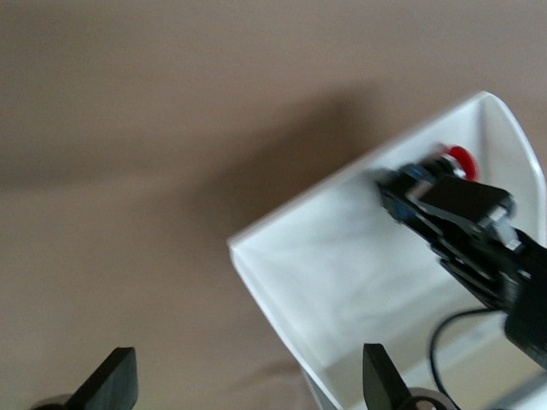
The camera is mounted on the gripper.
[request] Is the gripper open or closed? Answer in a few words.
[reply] The gripper is open.
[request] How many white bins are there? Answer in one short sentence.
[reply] There is one white bin.
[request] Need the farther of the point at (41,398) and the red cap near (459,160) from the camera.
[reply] The point at (41,398)
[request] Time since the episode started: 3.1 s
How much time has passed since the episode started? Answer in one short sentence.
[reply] 3.1 s have passed since the episode started.
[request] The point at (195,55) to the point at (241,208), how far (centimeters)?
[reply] 19.0 cm
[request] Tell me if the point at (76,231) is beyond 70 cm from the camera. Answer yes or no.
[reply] No
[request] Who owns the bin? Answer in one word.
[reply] Unknown
